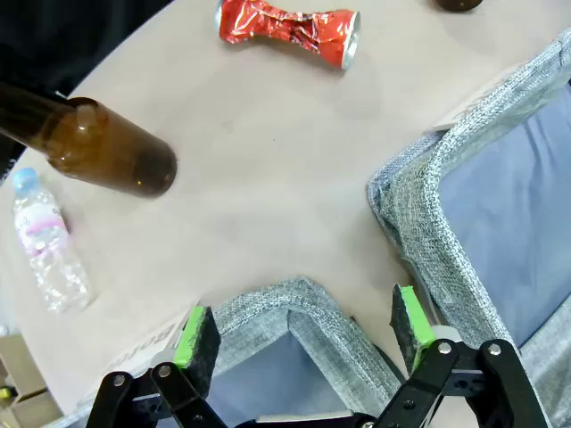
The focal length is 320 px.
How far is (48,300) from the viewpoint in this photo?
11.60 inches

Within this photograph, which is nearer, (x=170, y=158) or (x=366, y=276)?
(x=366, y=276)

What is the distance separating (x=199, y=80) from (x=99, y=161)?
0.141 metres

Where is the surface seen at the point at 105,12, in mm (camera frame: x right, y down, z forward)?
(-214, -245, 288)

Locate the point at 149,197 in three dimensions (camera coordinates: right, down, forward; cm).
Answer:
(-12.1, -1.9, 27.1)

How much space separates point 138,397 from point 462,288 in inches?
5.50

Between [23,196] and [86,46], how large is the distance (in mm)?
199

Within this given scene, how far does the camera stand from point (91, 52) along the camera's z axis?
320 millimetres

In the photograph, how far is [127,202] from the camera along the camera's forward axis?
283 mm

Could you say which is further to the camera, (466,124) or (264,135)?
(264,135)

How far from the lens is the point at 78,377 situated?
280 millimetres

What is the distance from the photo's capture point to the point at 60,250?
11.60 inches

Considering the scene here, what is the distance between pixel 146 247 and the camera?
27.6 centimetres

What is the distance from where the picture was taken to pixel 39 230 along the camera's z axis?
28.9 cm

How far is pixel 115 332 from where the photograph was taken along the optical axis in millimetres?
275

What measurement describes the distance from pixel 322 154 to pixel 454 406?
0.244 meters

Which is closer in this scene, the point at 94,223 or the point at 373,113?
the point at 373,113

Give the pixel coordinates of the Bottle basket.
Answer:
(304, 298)
